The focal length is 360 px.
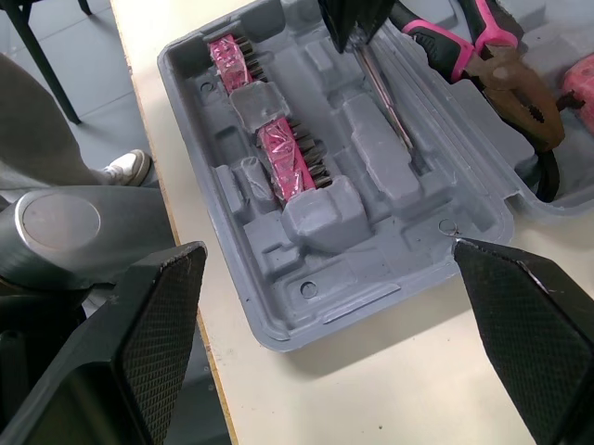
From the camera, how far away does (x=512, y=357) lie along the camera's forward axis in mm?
75

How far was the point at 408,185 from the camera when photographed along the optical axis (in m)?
0.168

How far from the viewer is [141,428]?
62 mm

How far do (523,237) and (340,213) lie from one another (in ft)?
0.264

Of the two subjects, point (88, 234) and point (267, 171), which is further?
point (88, 234)

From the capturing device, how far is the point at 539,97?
16.9cm

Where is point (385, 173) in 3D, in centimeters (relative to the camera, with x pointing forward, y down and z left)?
(17.2, -2.3, -4.1)

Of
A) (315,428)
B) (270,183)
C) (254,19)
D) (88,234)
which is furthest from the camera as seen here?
(88,234)

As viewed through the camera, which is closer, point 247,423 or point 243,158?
point 247,423

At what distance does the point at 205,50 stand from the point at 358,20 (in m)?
0.112

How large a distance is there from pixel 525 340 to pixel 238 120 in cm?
17.8

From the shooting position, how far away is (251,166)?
189 mm

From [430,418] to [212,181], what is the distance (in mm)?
146

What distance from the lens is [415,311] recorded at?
157mm

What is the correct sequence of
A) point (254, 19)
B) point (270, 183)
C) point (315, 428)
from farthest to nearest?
point (254, 19) → point (270, 183) → point (315, 428)

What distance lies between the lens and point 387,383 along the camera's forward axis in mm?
150

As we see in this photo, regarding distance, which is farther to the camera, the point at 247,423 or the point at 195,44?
the point at 195,44

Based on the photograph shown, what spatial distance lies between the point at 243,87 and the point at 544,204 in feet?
0.530

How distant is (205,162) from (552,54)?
18.4cm

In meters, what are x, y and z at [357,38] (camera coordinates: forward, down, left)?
(0.179, -0.092, -0.029)

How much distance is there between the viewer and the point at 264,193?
0.593 ft

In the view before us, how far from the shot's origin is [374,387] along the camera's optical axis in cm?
15.1

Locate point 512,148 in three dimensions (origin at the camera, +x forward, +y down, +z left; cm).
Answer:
(16.3, -3.3, -9.7)
